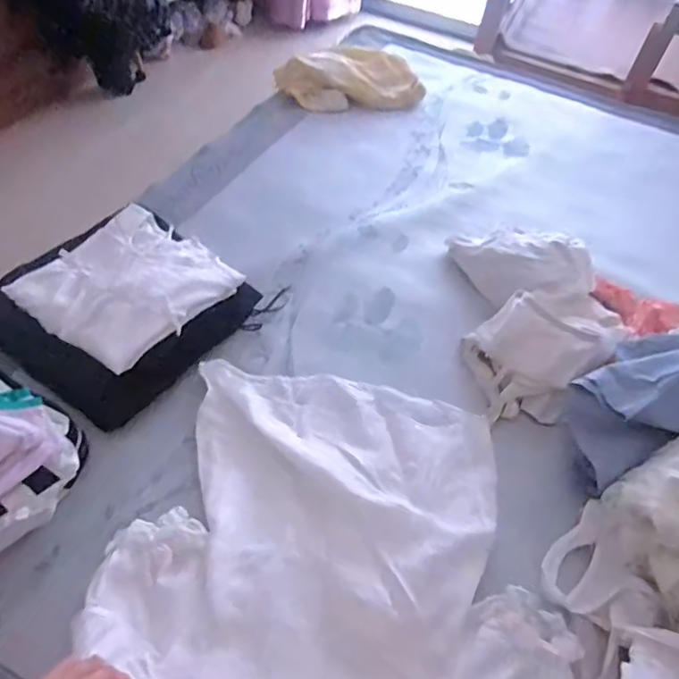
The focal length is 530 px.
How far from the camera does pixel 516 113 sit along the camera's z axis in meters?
1.350

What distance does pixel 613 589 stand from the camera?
2.042 feet

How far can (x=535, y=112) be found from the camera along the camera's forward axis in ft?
4.423

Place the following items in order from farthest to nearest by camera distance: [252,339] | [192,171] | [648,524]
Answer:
[192,171] > [252,339] > [648,524]

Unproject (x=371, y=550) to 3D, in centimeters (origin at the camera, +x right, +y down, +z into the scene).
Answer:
(3.8, 25.4, 63.6)

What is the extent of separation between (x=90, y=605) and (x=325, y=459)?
31.1 cm

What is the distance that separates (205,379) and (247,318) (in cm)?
14.0

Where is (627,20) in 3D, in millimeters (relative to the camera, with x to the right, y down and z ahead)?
(1224, -1353, 2250)

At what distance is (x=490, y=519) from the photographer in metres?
0.664

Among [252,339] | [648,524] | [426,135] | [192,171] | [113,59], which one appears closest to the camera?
[648,524]

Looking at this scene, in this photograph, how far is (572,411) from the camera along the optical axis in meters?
0.792

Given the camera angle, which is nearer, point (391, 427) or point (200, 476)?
point (200, 476)

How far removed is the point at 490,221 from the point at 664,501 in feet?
2.156

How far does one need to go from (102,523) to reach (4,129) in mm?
1674

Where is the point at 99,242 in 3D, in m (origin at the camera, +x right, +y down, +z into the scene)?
(-0.378, -0.153, 0.834)

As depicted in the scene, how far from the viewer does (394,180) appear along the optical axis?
3.722 feet

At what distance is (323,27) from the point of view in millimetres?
2508

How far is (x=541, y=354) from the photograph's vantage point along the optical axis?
0.790m

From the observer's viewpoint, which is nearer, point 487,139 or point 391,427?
point 391,427

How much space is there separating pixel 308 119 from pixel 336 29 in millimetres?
1552

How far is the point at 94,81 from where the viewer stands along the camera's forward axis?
6.269 ft

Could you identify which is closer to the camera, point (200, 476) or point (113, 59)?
point (200, 476)

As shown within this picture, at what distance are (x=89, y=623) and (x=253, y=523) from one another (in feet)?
0.636
